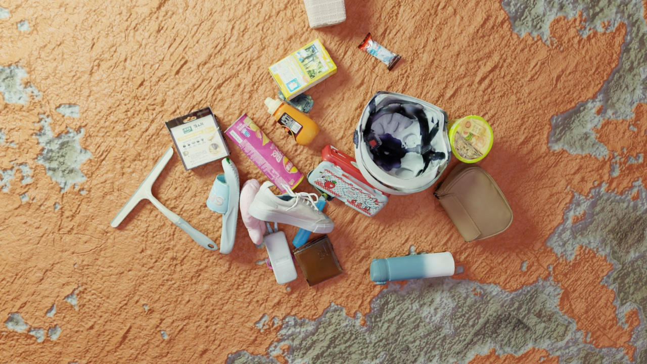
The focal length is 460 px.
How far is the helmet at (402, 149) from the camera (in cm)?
110.3
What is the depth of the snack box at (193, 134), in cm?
110.3
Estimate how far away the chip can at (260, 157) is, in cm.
112.1
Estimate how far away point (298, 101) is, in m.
1.104
